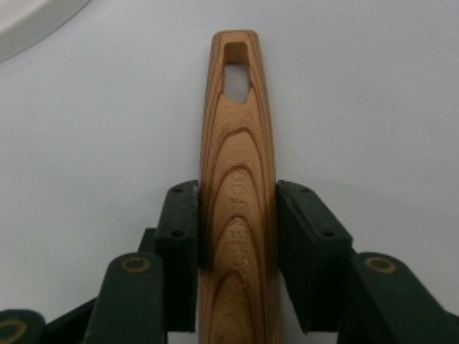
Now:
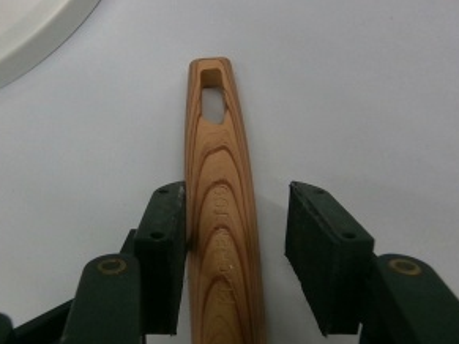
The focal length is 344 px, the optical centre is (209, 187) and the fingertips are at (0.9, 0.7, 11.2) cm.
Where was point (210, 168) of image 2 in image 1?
[229, 151]
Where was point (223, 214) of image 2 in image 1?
[241, 203]
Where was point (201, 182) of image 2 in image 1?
[218, 166]
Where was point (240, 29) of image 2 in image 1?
[269, 1]
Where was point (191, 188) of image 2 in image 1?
[207, 172]
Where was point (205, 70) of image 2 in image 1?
[230, 43]
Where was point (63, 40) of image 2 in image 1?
[76, 10]
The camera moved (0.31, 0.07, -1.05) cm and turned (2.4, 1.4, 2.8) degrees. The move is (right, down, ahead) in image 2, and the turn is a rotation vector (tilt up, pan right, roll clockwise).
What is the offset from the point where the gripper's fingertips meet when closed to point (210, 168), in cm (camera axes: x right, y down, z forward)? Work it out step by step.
Match in image 1: (229, 151)
Lens distortion: small
Corrected for the turn = (229, 151) rotated by (-2.4, -1.4, -2.8) degrees = (219, 165)
Shift in x = 219 - 210 = 9 px, too small to triangulate
Depth by eye ~ 10.2 cm
Right of the camera = (x - centre x) * depth / focal length = (210 - 209) * 10.2 / 344 = 0.0 cm
Down from the camera = (y - centre y) * depth / focal length = (168 - 187) * 10.2 / 344 = -0.6 cm
Offset = (right, down, depth) - fingertips = (0.0, -0.6, 10.2) - (0.9, 0.7, 11.2) = (-0.9, -1.3, -1.0) cm
Is that point where the fingertips would close? maybe
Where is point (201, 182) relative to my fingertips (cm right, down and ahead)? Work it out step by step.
Match in image 1: (218, 166)
Lens distortion: small
Corrected for the turn = (218, 166) rotated by (-2.4, -1.4, -2.8) degrees = (209, 180)
Shift in x = 209 - 201 = 8 px, too small to triangulate
Depth by eye ~ 9.9 cm
Right of the camera = (x - centre x) * depth / focal length = (201 - 209) * 9.9 / 344 = -0.2 cm
Down from the camera = (y - centre y) * depth / focal length = (182 - 187) * 9.9 / 344 = -0.1 cm
Offset = (right, down, depth) - fingertips = (-0.2, -0.1, 9.9) - (0.9, 0.7, 11.2) = (-1.1, -0.8, -1.3) cm
Is that point where the fingertips would close? maybe
